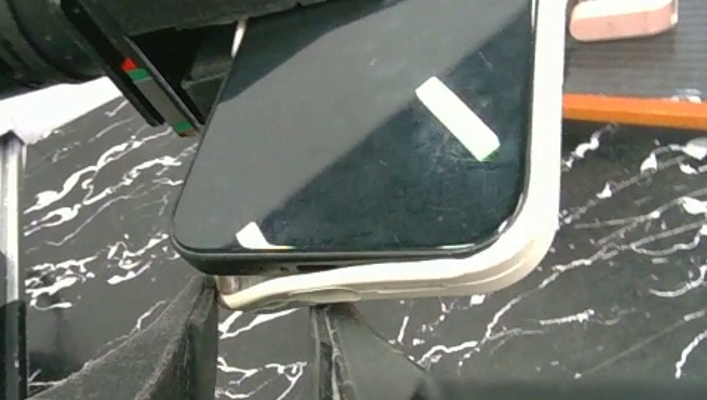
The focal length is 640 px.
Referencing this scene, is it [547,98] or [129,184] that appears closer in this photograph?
[547,98]

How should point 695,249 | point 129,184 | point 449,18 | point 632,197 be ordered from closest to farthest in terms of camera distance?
point 449,18 < point 695,249 < point 632,197 < point 129,184

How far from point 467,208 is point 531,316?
0.267 meters

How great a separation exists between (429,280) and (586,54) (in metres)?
0.413

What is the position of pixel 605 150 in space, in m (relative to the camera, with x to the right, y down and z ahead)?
(0.158, -0.031, 0.420)

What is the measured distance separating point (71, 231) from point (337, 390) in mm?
502

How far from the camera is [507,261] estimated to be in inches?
3.77

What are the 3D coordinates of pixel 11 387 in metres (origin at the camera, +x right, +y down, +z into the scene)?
(-0.236, 0.129, 0.420)

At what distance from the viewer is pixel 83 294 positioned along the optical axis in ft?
1.524

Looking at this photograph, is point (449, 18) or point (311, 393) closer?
point (449, 18)

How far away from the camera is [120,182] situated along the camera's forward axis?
55.2 cm

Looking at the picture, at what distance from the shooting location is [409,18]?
13.3cm

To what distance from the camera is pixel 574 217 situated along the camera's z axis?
0.389 m

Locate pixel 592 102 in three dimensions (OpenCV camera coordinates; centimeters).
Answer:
(14.9, -6.1, 42.0)

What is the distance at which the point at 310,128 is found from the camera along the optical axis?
12.5cm

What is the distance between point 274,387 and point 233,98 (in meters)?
0.258

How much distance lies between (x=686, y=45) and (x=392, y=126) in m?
0.408

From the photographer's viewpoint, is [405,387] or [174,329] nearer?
[405,387]

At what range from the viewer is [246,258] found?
114 millimetres

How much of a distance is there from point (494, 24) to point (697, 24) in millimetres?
406

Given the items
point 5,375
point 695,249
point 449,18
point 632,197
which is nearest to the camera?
point 449,18

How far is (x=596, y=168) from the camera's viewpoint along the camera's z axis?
412 mm

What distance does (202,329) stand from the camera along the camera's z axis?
0.113 meters
